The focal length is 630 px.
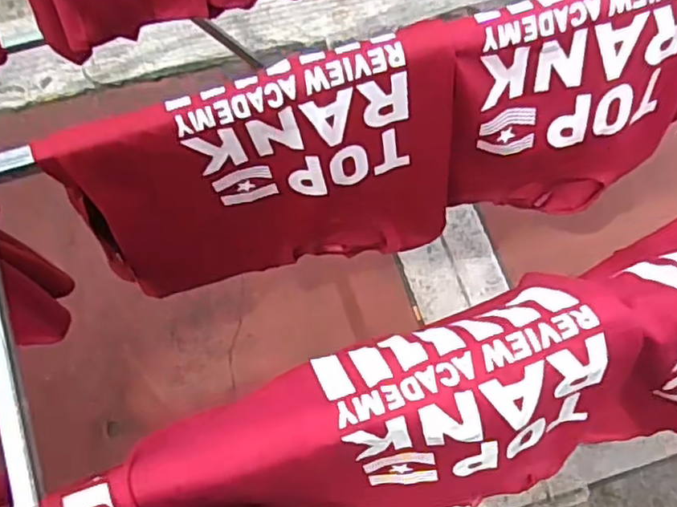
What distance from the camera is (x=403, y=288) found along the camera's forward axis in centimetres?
130.9

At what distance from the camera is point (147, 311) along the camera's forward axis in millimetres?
1275

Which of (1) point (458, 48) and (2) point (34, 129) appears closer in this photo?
(1) point (458, 48)

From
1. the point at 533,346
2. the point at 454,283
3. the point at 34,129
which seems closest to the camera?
the point at 533,346

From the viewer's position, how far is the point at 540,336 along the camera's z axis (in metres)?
0.518

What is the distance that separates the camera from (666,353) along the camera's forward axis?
22.12 inches

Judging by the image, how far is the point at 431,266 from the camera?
1.332m

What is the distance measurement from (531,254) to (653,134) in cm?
60.9

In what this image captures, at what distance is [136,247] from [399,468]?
15.97 inches

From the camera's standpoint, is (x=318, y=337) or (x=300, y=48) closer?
(x=318, y=337)

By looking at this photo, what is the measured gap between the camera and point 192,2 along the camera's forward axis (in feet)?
3.480

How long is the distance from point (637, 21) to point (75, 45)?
800 mm

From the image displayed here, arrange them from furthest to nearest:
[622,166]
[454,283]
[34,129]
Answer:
[34,129]
[454,283]
[622,166]

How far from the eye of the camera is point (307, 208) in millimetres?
798

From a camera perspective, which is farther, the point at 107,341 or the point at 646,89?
the point at 107,341

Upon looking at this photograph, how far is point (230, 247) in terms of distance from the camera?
0.842 meters

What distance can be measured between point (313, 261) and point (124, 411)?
1.533ft

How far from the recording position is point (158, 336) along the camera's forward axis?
4.132 feet

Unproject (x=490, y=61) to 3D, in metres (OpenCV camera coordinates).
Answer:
(0.160, -0.198, 0.684)

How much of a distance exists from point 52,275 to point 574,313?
709mm

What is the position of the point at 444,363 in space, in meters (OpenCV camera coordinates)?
(0.090, 0.094, 0.523)

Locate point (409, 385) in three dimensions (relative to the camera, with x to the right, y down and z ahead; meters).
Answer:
(0.060, 0.111, 0.518)

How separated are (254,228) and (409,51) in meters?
0.304
